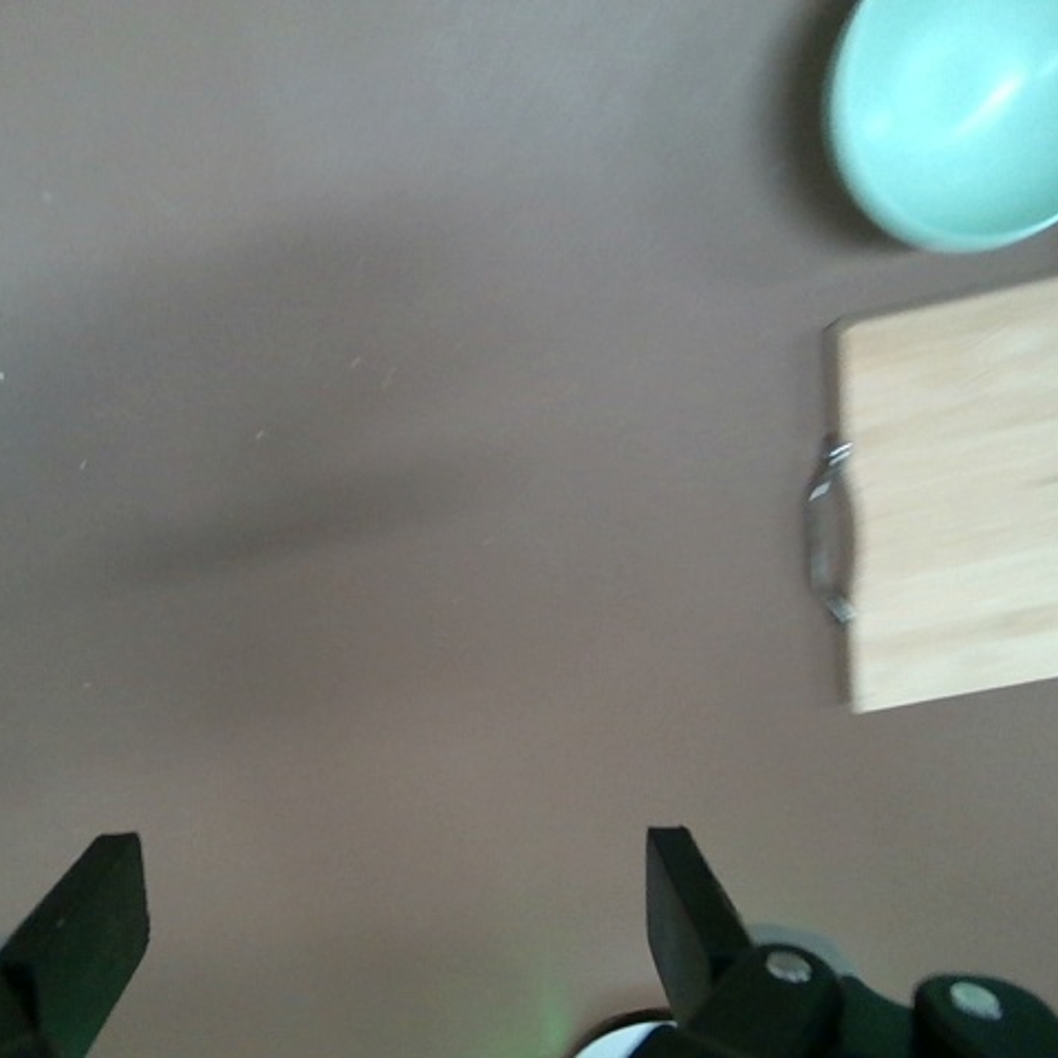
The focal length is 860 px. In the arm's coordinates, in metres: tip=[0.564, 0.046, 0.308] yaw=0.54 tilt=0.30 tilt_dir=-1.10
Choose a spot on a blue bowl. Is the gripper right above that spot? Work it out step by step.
Blue bowl: at (981, 115)
Where the gripper would land: (438, 409)
Offset right in the image ≈ 0.248 m
Offset up in the image ≈ 0.137 m
Image right, in the arm's axes = (cos(yaw), sin(yaw)) = (cos(0.54), sin(0.54)) = (0.858, 0.514)
Image up, in the arm's axes = (-sin(yaw), cos(yaw)) = (-0.514, 0.858)
Move = offset right * image right + offset up * image up = 0.248 * (0.858, 0.514) + 0.137 * (-0.514, 0.858) = (0.142, 0.245) m
Goal = tip + move = (0.564, 0.046) + (0.142, 0.245) = (0.706, 0.291) m
Length of the move = sqrt(0.142^2 + 0.245^2) = 0.283 m
Lined up (within 0.02 m)? 0.283 >= 0.02, so no
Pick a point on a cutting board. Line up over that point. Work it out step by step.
Cutting board: at (995, 413)
Where the gripper would land: (438, 409)
Offset right in the image ≈ 0.288 m
Offset up in the image ≈ -0.001 m
Image right, in the arm's axes = (cos(yaw), sin(yaw)) = (cos(0.54), sin(0.54)) = (0.858, 0.514)
Image up, in the arm's axes = (-sin(yaw), cos(yaw)) = (-0.514, 0.858)
Move = offset right * image right + offset up * image up = 0.288 * (0.858, 0.514) + (-0.001) * (-0.514, 0.858) = (0.248, 0.147) m
Goal = tip + move = (0.564, 0.046) + (0.248, 0.147) = (0.812, 0.193) m
Length of the move = sqrt(0.248^2 + 0.147^2) = 0.288 m
Already lined up (within 0.02 m)? 0.288 >= 0.02, so no
